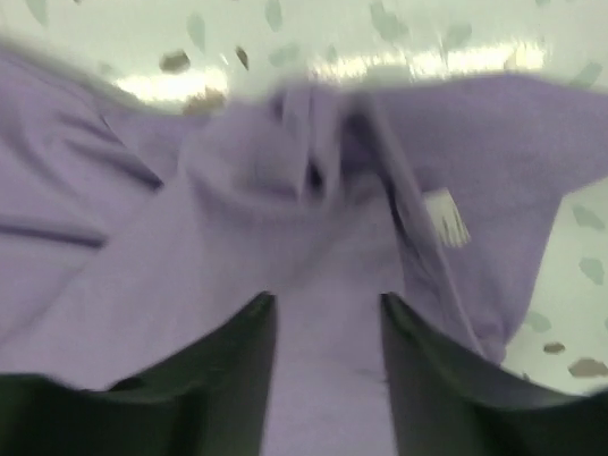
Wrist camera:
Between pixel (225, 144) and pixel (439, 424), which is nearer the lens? Pixel (439, 424).
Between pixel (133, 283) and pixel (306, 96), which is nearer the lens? Pixel (306, 96).
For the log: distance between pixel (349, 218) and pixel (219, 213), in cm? 6 cm.
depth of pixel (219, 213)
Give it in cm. 21 cm.
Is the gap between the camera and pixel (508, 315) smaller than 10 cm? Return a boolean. False
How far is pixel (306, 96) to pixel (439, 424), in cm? 16 cm.
